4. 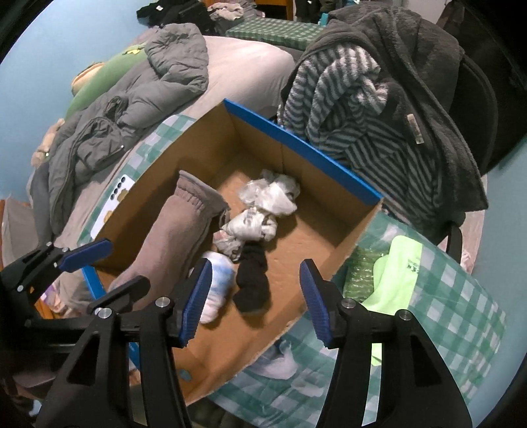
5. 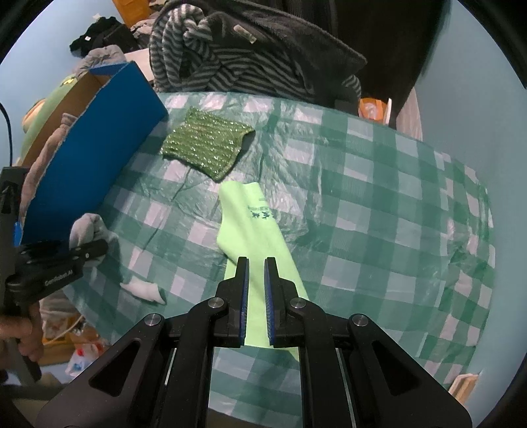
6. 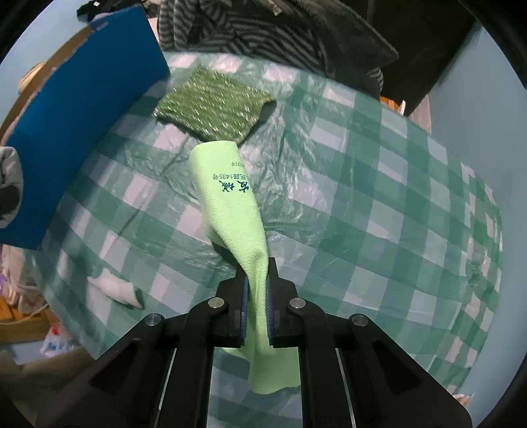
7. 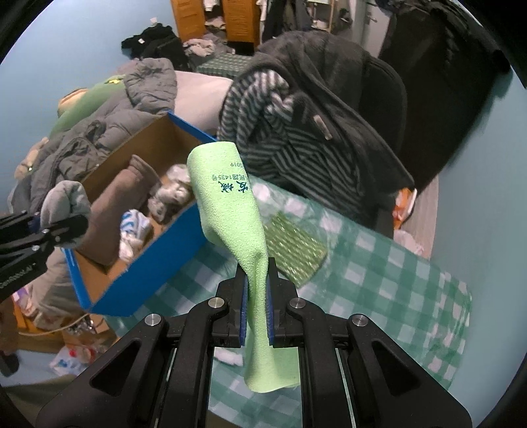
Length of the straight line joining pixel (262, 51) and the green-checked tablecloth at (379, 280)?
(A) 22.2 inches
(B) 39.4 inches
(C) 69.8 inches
A
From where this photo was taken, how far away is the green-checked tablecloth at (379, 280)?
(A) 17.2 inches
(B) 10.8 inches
B
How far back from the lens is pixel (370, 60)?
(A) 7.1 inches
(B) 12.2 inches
B
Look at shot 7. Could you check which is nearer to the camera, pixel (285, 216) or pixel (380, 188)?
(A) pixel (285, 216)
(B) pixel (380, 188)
A
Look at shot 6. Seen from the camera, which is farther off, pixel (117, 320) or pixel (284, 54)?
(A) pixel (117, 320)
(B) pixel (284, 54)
B
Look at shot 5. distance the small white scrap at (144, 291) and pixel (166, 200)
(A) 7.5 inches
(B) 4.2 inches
B
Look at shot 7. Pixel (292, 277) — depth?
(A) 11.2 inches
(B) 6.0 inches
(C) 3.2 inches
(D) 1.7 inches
A
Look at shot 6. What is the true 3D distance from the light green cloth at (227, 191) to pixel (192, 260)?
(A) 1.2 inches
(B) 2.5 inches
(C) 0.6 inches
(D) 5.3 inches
B
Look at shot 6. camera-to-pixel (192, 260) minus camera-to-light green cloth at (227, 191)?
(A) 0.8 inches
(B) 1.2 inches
B
